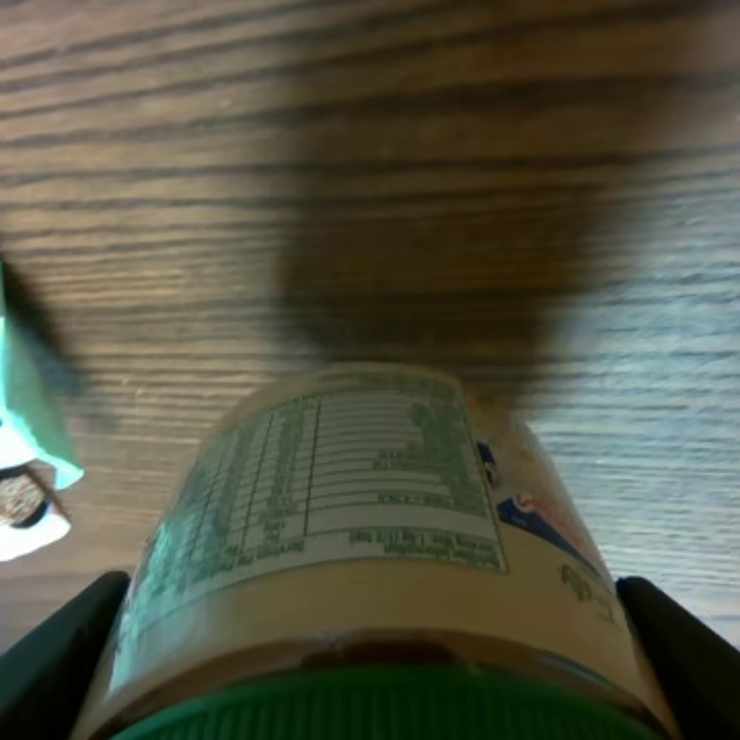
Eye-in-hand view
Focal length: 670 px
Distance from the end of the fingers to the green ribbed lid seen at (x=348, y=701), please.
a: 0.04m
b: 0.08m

a

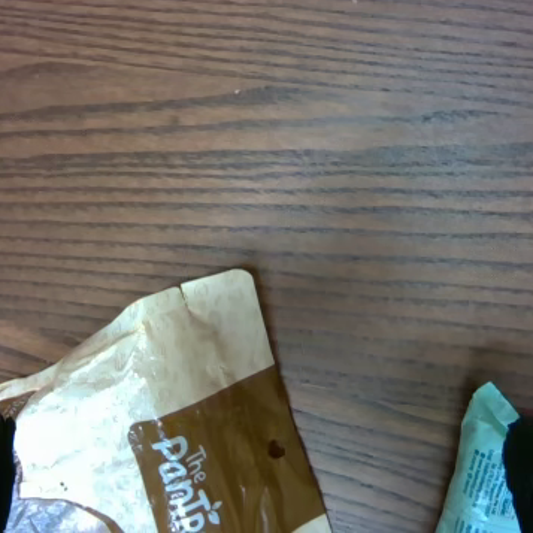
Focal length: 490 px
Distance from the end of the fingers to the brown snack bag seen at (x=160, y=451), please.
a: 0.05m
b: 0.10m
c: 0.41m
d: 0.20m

b

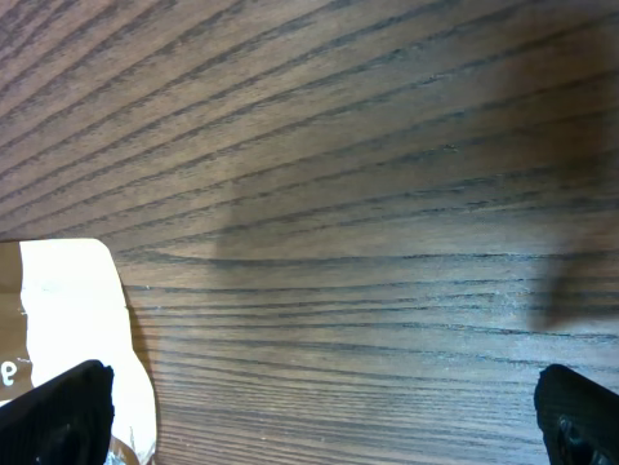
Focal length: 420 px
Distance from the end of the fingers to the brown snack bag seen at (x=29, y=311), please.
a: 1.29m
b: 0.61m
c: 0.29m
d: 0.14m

d

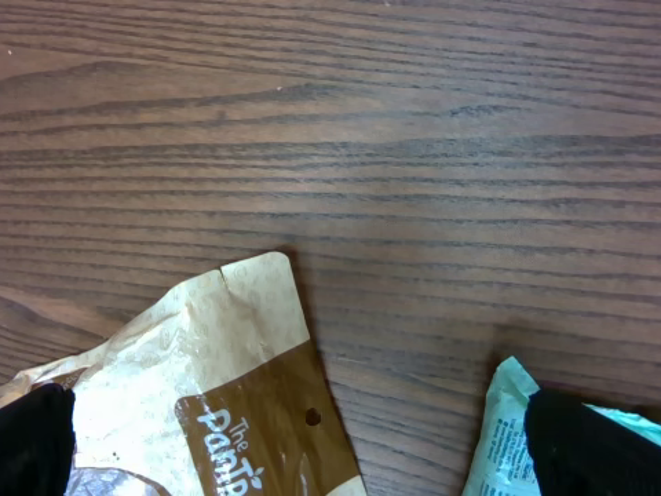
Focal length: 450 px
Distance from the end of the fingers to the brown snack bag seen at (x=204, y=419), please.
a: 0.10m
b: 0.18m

a

